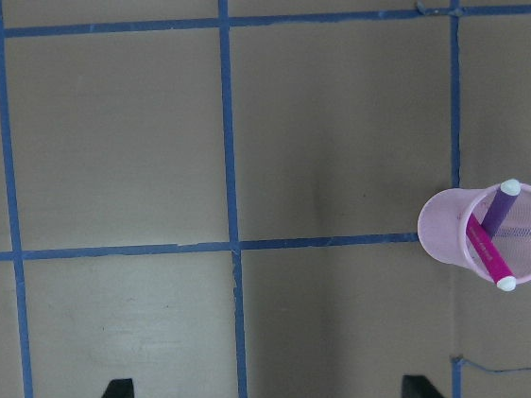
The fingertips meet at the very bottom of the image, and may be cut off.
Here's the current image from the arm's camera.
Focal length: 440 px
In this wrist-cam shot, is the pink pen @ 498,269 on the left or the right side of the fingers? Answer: Right
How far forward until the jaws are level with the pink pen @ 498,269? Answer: 22.1 cm
